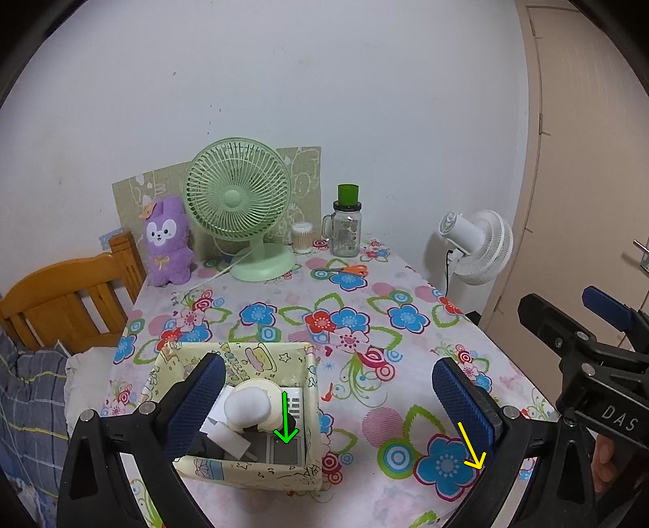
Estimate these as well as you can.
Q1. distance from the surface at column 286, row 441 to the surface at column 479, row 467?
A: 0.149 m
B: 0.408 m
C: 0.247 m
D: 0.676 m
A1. C

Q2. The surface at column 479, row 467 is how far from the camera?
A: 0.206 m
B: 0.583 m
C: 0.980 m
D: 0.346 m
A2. A

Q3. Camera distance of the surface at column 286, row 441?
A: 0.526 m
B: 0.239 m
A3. B

